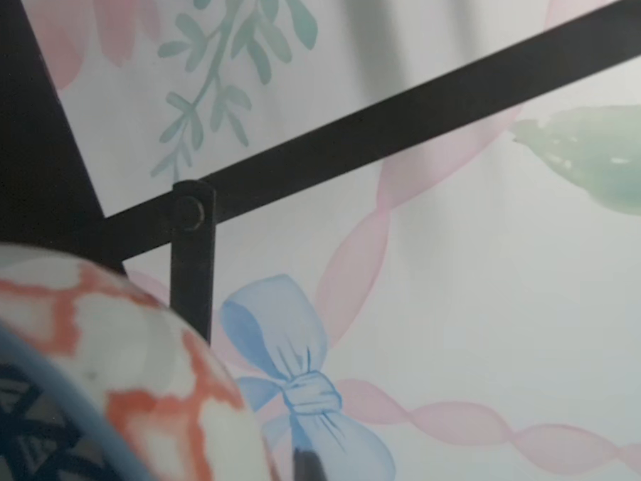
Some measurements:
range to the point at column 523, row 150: 22.8 cm
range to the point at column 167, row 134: 22.5 cm
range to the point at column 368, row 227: 24.2 cm
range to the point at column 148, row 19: 20.7 cm
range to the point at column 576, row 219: 23.8 cm
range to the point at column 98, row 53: 21.2 cm
